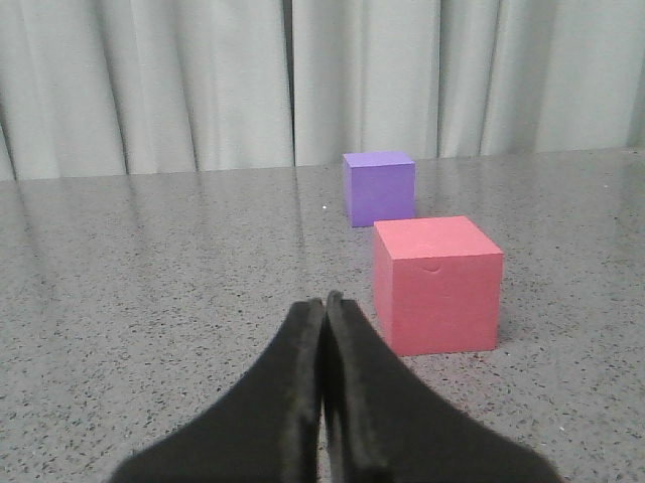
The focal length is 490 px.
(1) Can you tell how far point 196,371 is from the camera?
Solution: 27.1 cm
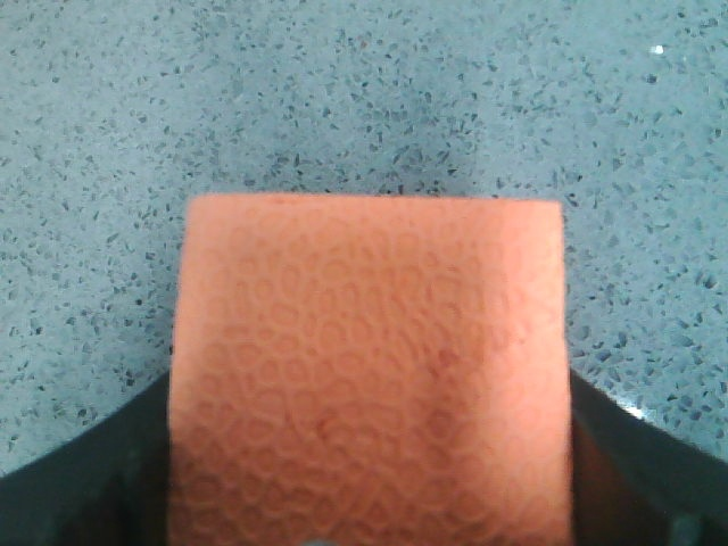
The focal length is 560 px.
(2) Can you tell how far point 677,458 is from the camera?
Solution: 7.2 cm
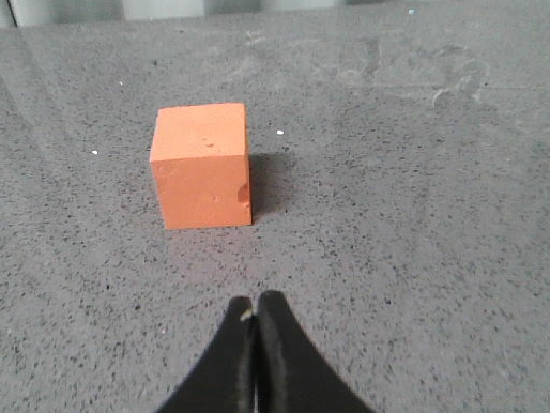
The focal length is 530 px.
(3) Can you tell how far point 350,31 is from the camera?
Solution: 56.4 cm
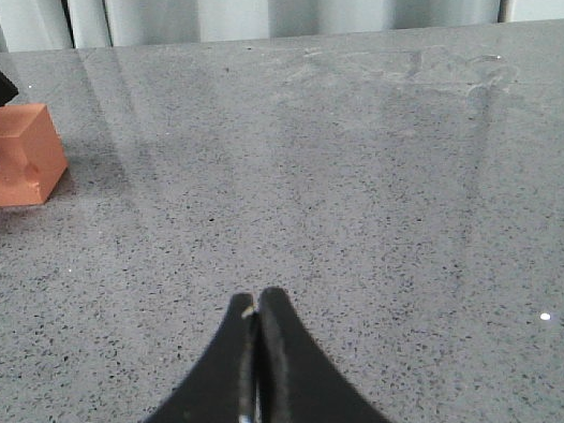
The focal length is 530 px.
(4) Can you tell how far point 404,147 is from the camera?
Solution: 45.5 cm
